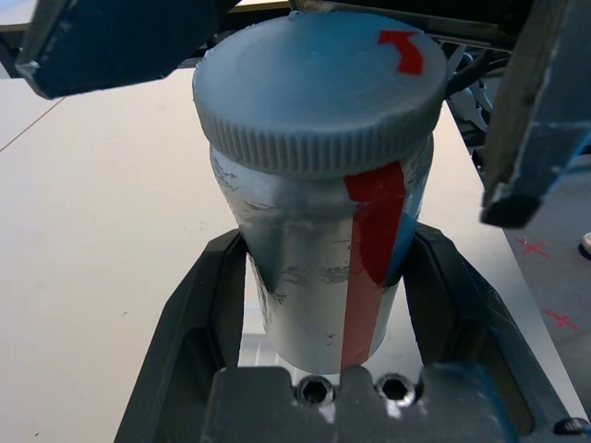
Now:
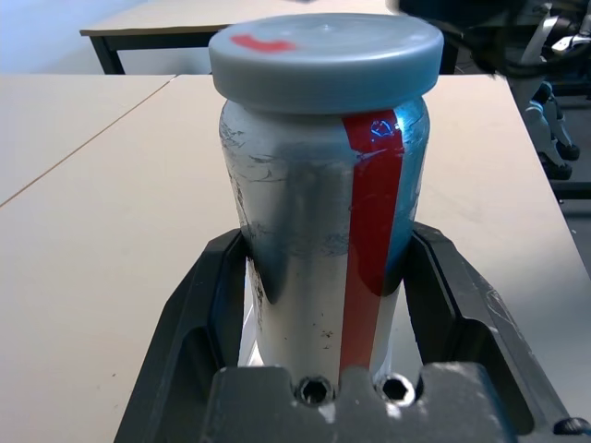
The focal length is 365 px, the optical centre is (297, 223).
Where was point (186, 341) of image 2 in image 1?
on the gripper
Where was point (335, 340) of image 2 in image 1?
moved
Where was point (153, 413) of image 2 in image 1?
on the gripper
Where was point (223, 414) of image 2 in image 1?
on the gripper
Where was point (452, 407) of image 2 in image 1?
on the gripper
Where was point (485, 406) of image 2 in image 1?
on the gripper
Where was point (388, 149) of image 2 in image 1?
moved
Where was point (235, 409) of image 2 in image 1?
on the gripper
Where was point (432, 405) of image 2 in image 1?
on the gripper
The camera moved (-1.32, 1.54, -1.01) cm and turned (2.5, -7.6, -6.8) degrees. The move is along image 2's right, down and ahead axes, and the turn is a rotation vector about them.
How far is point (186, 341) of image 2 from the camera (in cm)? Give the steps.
Match in image 1: it moves with the camera, so can't triangulate
Depth by eye ≈ 8.6 cm
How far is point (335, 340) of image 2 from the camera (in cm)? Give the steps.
Match in image 1: it moved, so can't triangulate
Depth by eye ≈ 12.7 cm
